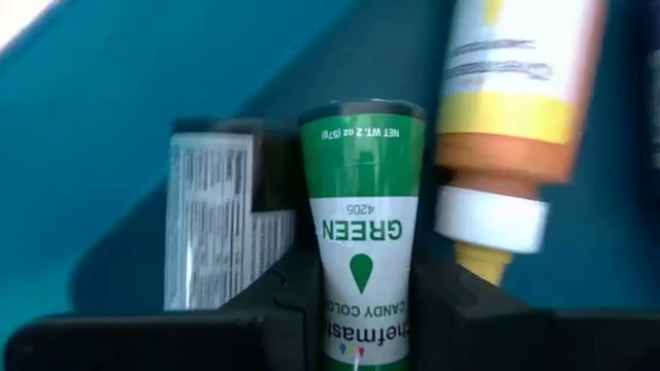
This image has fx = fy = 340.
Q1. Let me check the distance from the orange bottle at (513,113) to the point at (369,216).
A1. 2.0 inches

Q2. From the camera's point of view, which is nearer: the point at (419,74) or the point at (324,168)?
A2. the point at (324,168)

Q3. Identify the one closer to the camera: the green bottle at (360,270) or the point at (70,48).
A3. the green bottle at (360,270)

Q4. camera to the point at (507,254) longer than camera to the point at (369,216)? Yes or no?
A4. yes

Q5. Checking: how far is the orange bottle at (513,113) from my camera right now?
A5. 3.5 inches

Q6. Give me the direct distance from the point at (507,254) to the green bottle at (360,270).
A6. 1.9 inches

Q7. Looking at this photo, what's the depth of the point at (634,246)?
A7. 4.7 inches

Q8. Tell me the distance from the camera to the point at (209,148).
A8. 3.2 inches

